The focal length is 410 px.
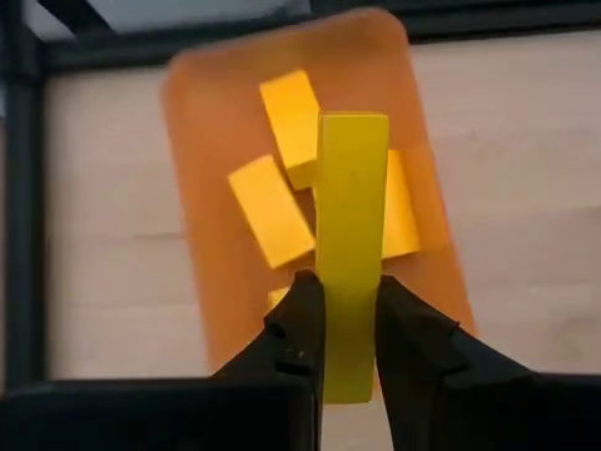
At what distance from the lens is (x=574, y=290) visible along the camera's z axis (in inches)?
9.40

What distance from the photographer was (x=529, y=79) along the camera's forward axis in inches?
9.88

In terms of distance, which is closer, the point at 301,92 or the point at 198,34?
the point at 301,92

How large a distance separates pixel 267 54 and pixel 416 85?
0.10 metres

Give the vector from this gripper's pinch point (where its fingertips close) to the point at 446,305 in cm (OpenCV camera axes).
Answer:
(7.7, 2.9, 13.7)

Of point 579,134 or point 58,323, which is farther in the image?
point 58,323

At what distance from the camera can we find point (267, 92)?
9.01 inches

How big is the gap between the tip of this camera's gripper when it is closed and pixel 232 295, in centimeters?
16.4

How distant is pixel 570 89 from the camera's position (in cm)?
24.8

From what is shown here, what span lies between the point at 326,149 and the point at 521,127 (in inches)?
8.26

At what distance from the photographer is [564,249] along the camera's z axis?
24.1cm

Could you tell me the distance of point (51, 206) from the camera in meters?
0.28

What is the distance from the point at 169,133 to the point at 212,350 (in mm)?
146

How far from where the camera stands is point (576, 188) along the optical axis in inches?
9.57

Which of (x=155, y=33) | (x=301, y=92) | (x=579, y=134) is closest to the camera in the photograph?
(x=301, y=92)

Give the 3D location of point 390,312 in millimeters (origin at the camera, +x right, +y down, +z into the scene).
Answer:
(18, 18, 83)

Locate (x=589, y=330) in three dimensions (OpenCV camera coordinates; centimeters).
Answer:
(17.3, 6.3, 23.6)

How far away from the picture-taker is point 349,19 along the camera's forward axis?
0.25m

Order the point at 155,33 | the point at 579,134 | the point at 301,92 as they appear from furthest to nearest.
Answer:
the point at 155,33
the point at 579,134
the point at 301,92

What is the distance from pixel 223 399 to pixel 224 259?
232mm

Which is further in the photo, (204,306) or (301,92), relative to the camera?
(204,306)

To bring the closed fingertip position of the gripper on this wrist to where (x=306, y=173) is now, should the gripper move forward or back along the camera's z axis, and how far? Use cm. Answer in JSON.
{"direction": "forward", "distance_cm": 11.2}

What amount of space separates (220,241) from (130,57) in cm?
13.5

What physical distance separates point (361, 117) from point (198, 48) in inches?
8.41

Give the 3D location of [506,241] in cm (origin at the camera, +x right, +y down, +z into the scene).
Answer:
(12.7, 1.0, 24.5)

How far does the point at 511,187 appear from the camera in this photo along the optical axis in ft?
0.81

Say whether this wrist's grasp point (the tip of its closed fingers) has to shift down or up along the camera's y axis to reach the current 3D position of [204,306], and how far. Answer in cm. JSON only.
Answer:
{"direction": "down", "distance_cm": 3.2}
